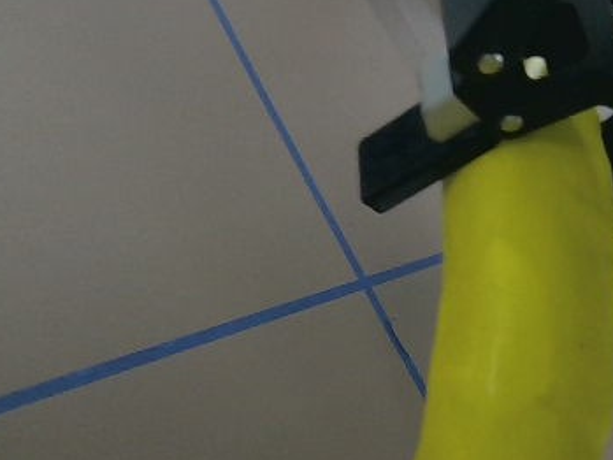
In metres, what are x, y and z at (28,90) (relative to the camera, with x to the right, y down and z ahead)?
(-0.201, -0.101, 0.613)

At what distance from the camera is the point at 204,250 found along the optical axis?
626 mm

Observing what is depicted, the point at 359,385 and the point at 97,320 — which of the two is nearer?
the point at 97,320

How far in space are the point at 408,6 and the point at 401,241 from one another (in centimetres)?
37.2

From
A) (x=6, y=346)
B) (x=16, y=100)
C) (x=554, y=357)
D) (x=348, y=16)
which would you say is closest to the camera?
(x=554, y=357)

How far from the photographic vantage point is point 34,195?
569 millimetres

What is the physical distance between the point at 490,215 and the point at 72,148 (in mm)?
468

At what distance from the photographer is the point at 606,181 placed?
20.3 centimetres

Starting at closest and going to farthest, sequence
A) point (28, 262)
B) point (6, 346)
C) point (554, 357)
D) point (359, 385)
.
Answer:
1. point (554, 357)
2. point (6, 346)
3. point (28, 262)
4. point (359, 385)

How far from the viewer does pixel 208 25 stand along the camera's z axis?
76.5cm

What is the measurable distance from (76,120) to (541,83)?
0.496 metres

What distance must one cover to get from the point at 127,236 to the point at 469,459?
17.58 inches

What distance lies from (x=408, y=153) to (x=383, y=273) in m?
0.527

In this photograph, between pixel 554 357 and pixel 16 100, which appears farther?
pixel 16 100

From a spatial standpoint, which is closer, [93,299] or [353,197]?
[93,299]

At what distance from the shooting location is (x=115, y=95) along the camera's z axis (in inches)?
25.86

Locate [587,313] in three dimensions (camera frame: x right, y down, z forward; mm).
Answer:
(67, 20, 190)

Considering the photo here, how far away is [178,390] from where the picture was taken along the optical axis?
1.808ft

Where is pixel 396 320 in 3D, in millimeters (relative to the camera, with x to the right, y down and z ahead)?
(78, 79, 703)

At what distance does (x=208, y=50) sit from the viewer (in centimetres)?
74.7

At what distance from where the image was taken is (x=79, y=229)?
0.575 meters

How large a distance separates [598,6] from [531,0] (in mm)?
26

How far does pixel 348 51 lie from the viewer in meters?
0.875
